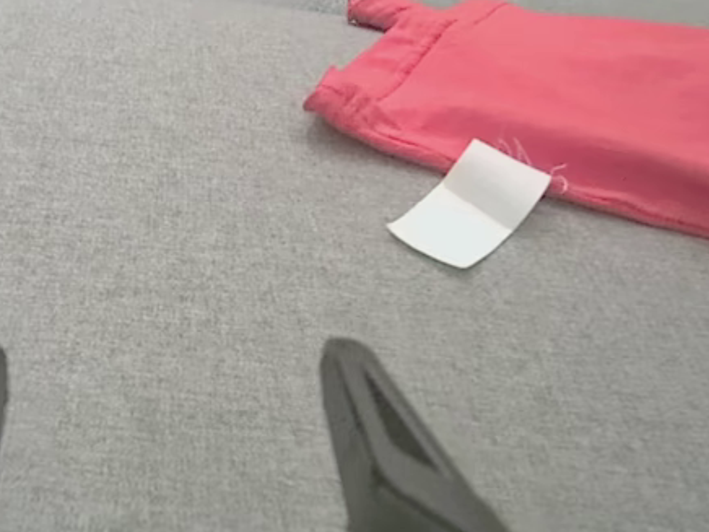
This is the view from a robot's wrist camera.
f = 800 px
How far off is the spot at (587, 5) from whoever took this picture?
Looks like 64.4 cm.
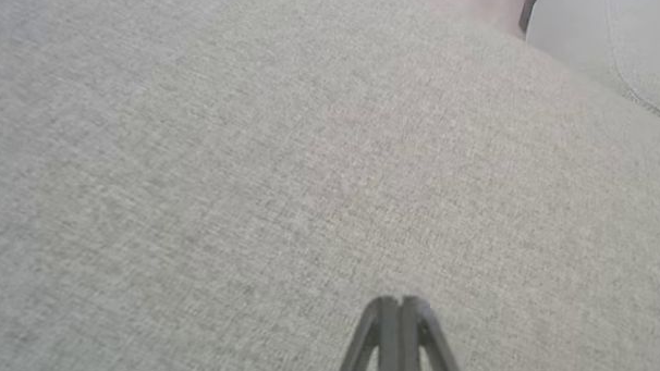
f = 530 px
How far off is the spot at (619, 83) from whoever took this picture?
Looks like 57.6 cm.
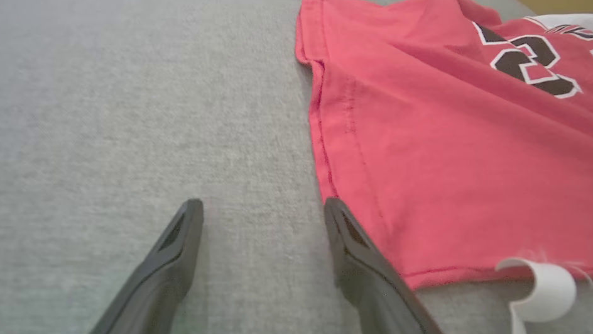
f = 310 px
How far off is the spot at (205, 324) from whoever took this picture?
Looks like 8.3 cm.
